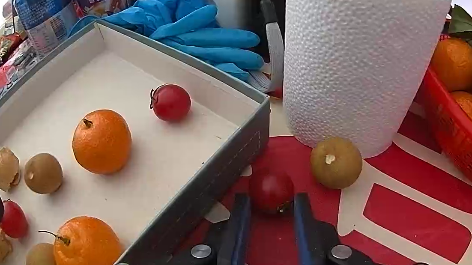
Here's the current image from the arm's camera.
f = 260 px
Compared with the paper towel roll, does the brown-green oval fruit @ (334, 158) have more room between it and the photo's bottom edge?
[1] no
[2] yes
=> [1]
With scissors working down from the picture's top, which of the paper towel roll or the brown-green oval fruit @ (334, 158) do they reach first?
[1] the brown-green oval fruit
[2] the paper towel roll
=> [2]
